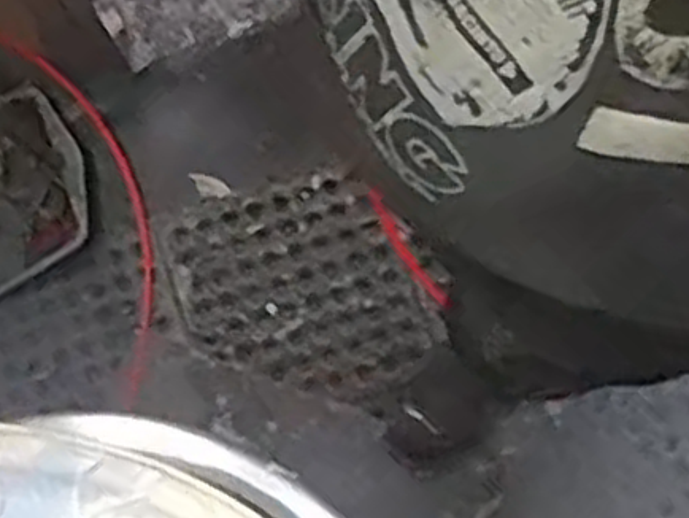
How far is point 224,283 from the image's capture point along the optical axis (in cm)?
141.2

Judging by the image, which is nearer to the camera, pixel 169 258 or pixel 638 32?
pixel 638 32

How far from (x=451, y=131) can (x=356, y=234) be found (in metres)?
1.031

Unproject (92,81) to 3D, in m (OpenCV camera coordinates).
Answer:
(-0.346, -0.243, 1.452)

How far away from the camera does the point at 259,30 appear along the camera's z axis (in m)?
1.468

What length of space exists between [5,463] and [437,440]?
0.980m

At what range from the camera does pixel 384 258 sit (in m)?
1.407

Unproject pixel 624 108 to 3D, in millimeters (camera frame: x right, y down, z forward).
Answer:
(80, -43, 307)

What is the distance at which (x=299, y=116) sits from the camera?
1420 mm

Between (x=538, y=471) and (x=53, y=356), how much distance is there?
0.635 m

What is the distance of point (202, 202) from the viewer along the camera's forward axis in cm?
143.5

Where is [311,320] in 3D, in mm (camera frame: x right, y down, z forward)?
(-43, 79, 1405)

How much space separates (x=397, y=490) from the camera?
1.360 m

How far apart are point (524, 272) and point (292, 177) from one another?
986mm

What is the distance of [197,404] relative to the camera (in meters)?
1.385

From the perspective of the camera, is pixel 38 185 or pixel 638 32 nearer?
pixel 638 32

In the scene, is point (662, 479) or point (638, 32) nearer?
point (638, 32)

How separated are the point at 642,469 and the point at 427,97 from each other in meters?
1.083

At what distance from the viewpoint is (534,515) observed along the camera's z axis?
1.354 metres

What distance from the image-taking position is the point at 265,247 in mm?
1417

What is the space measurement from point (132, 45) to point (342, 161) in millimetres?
337
